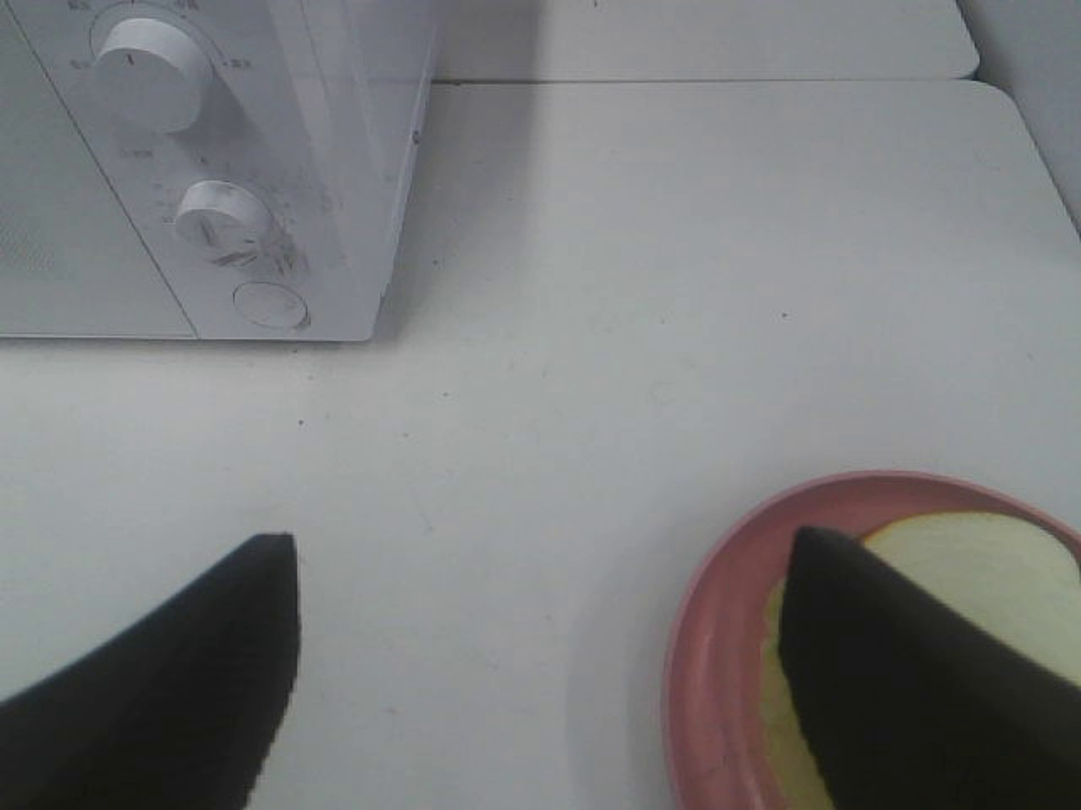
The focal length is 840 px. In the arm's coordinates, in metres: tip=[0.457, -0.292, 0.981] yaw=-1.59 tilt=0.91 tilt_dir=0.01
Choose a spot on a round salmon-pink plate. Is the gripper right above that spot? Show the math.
Round salmon-pink plate: at (710, 648)
Spot straight below the gripper: (544, 780)
Gap right in the picture ≈ 0.068 m
Gap up in the picture ≈ 0.047 m
Picture right, in the arm's axes = (cos(yaw), sin(yaw)) = (cos(-1.59), sin(-1.59)) = (-0.019, -1.000)
Picture up, in the arm's axes = (-sin(yaw), cos(yaw)) = (1.000, -0.019)
Move = gap right × picture right + gap up × picture up = 0.068 × (-0.019, -1.000) + 0.047 × (1.000, -0.019) = (0.046, -0.069) m
Target = tip + move = (0.457, -0.292) + (0.046, -0.069) = (0.503, -0.361) m
Distance to move = √(0.046² + (-0.069)²) = 0.083 m
Lined up (within 0.02 m)? 0.083 ≥ 0.02, so no
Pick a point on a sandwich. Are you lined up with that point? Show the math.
Sandwich: at (995, 569)
Spot straight below the gripper: (544, 780)
Gap right in the picture ≈ 0.173 m
Gap up in the picture ≈ 0.068 m
Picture right, in the arm's axes = (cos(yaw), sin(yaw)) = (cos(-1.59), sin(-1.59)) = (-0.019, -1.000)
Picture up, in the arm's axes = (-sin(yaw), cos(yaw)) = (1.000, -0.019)
Move = gap right × picture right + gap up × picture up = 0.173 × (-0.019, -1.000) + 0.068 × (1.000, -0.019) = (0.065, -0.174) m
Target = tip + move = (0.457, -0.292) + (0.065, -0.174) = (0.522, -0.466) m
Distance to move = √(0.065² + (-0.174)²) = 0.186 m
Lined up (within 0.02 m)? 0.186 ≥ 0.02, so no
